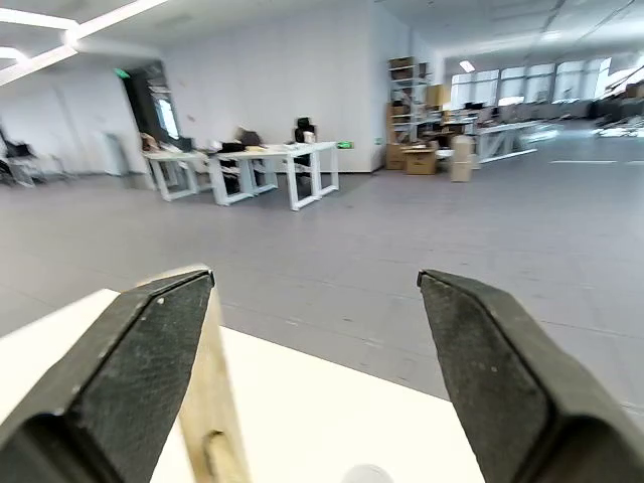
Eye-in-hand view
Question: Give me the range from the camera to the spot at pixel x=138, y=464.
Answer: 0.06 m.

Question: Say how far the spot at pixel x=635, y=439 is from the spot at pixel x=136, y=377.
Answer: 0.08 m or so.

Question: Depth reading at the spot at pixel x=136, y=377?
Answer: 0.06 m, roughly.

Question: Give the depth of the spot at pixel x=461, y=302 relative to the camera.
Answer: Depth: 0.08 m.

Question: I want to know how far the spot at pixel x=368, y=401 is from the camera.
Answer: I'd say 0.36 m.

Question: Which lies at a shorter distance from the camera: the spot at pixel x=360, y=414 or the spot at pixel x=635, y=439?
Answer: That's the spot at pixel x=635, y=439.

Question: the spot at pixel x=131, y=409 further than 0.08 m from cam
Answer: no

